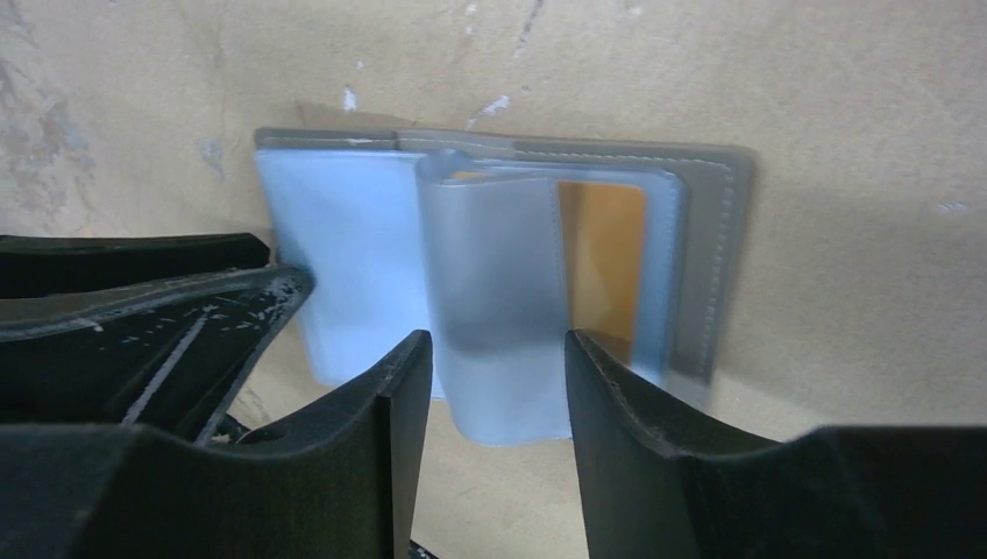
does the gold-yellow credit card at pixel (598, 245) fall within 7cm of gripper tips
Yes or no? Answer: yes
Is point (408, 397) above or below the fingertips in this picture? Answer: below
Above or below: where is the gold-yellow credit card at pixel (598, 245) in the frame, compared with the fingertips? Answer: above
